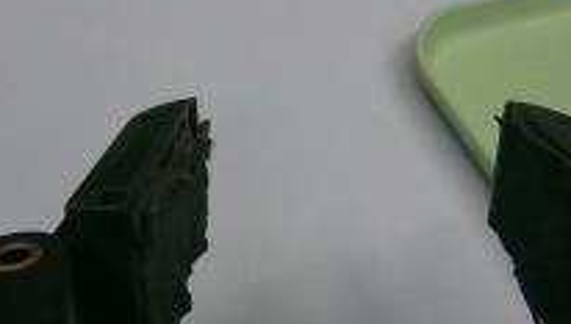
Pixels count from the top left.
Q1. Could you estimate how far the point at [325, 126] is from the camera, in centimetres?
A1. About 22 centimetres.

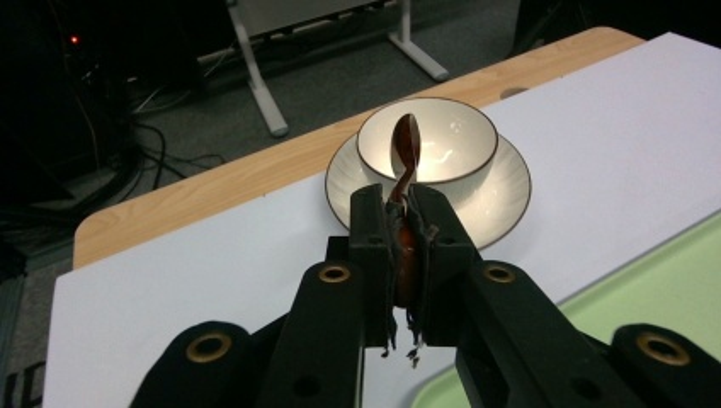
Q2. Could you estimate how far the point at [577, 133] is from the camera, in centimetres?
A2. About 39 centimetres.

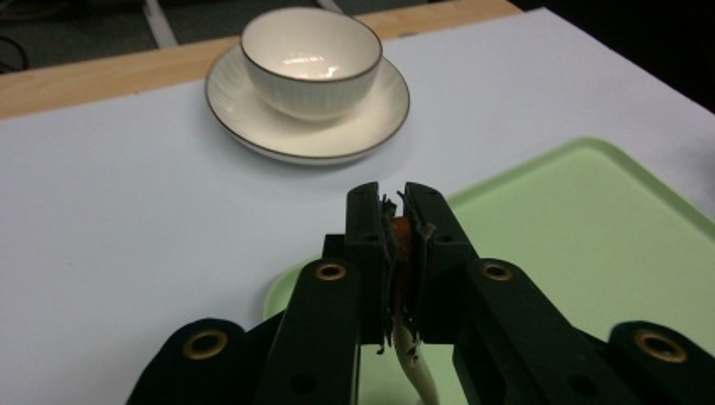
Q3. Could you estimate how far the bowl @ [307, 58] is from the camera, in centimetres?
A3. About 34 centimetres.

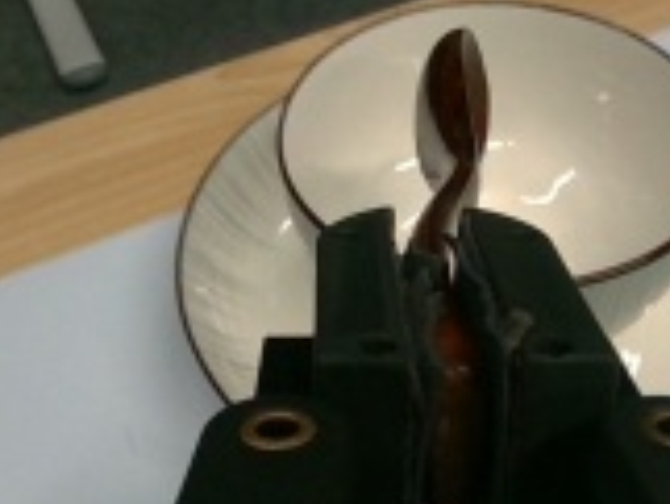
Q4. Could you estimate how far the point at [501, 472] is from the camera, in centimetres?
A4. About 8 centimetres.

